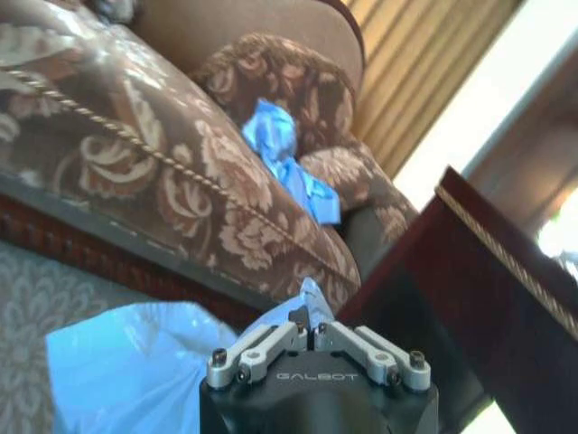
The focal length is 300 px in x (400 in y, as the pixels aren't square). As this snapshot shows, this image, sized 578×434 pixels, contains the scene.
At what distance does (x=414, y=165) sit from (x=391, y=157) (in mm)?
476

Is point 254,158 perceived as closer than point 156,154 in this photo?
No

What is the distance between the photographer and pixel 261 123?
44.85 inches

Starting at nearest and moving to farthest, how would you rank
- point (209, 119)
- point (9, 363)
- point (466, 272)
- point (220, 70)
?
point (466, 272), point (9, 363), point (209, 119), point (220, 70)

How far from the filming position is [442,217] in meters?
0.571

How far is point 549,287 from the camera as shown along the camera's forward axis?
0.427 metres

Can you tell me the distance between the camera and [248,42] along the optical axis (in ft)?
4.079

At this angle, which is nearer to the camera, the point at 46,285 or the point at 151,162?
the point at 151,162

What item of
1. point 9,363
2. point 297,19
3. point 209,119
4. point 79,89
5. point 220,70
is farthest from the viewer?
point 297,19

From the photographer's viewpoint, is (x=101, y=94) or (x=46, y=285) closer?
(x=101, y=94)

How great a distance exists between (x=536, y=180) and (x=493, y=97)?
1.946ft

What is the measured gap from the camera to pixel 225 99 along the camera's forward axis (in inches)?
47.87

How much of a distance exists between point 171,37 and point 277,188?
0.755 metres

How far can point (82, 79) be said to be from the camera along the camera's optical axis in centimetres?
56.4

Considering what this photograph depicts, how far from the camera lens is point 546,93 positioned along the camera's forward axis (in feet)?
6.599

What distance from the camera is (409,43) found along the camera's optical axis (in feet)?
8.366

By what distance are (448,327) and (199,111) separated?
30.65 inches

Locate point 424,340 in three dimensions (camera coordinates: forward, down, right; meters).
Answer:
(0.521, 0.161, 0.234)

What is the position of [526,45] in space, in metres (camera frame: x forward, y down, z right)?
(2.222, -0.991, 1.776)

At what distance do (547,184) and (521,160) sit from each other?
41.5 centimetres

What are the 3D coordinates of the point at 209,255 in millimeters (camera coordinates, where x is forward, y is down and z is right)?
(782, 71, -222)

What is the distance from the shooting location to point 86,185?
60.3 centimetres

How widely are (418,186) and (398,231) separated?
1513 millimetres
